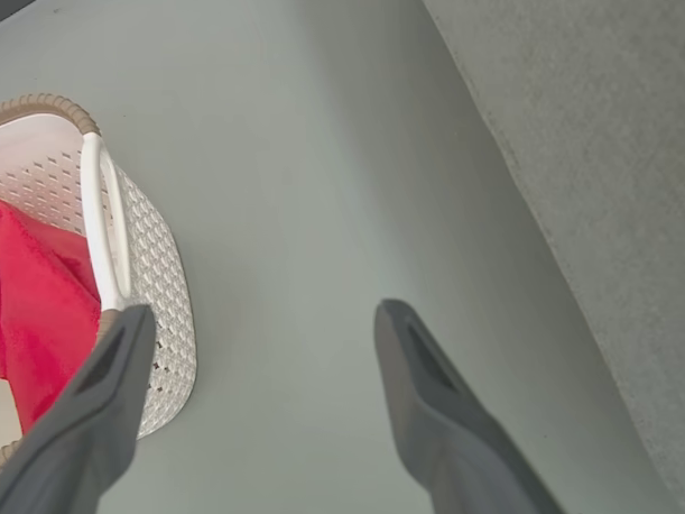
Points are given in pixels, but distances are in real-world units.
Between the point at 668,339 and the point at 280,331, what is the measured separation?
1.010 ft

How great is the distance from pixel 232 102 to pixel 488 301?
0.994 feet

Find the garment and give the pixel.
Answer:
(10, 304)

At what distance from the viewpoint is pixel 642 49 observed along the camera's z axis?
133mm

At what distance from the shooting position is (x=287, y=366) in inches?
16.67

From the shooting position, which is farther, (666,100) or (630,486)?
(630,486)

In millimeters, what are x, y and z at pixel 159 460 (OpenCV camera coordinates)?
(-140, 160, 408)

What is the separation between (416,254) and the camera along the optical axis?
0.437m

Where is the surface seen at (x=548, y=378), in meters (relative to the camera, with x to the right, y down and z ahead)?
(0.133, 0.080, 0.385)

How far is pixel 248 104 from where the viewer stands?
53.5 centimetres

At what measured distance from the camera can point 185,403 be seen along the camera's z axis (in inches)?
15.08

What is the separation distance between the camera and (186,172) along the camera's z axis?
0.520m

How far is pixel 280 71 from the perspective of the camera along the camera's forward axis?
54.1cm

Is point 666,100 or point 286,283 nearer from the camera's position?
point 666,100

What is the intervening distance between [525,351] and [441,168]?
0.155 meters

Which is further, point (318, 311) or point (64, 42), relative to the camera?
point (64, 42)

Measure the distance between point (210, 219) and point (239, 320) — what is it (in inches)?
4.10

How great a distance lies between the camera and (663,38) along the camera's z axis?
128 millimetres
